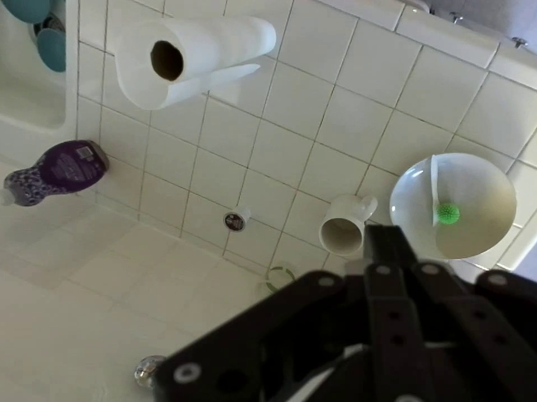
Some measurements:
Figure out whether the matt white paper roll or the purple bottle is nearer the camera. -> The matt white paper roll.
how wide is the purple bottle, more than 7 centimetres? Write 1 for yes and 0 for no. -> 1
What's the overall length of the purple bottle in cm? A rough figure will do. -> Approximately 22 centimetres.
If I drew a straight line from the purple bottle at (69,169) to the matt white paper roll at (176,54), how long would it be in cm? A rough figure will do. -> Approximately 48 centimetres.
